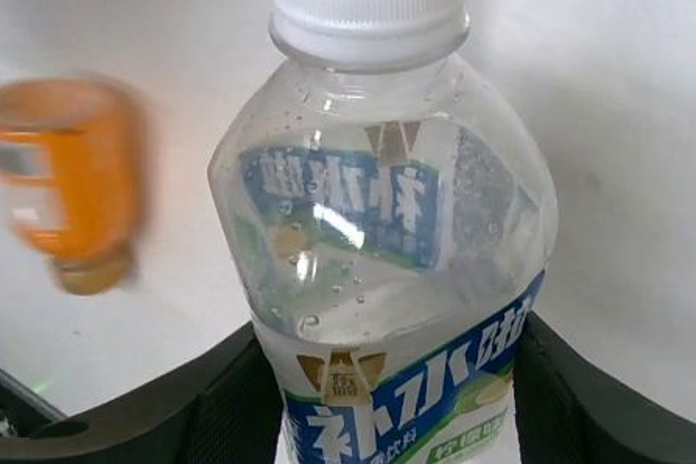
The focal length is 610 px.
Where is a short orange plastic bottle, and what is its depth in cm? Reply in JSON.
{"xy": [59, 136], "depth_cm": 29.2}
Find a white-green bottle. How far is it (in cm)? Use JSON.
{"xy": [385, 196], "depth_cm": 10.4}
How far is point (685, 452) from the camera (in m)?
0.07
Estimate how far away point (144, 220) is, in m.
0.37
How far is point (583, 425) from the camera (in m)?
0.08
